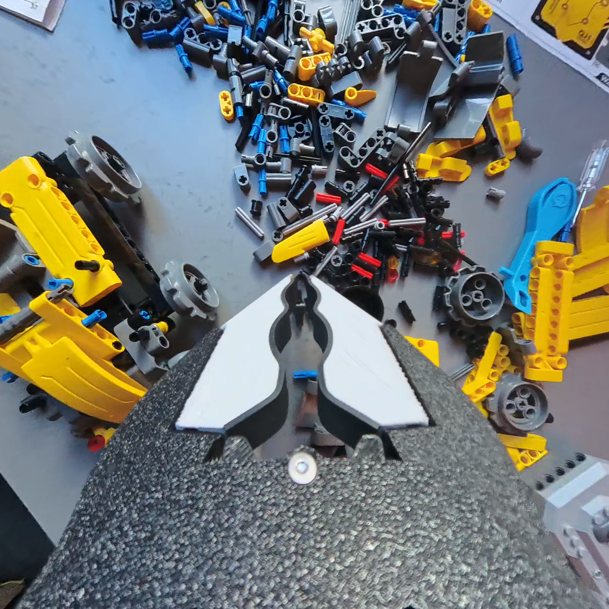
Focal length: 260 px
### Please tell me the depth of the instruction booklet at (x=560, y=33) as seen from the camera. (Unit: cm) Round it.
approx. 17 centimeters

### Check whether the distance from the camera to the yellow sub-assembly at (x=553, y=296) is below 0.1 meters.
no

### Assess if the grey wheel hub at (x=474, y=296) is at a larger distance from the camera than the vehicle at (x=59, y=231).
yes

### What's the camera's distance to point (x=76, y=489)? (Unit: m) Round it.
approx. 0.16 meters

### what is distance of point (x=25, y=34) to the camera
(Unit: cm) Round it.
approx. 15 centimeters

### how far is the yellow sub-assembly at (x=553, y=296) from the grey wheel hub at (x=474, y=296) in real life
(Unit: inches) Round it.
approx. 2 inches

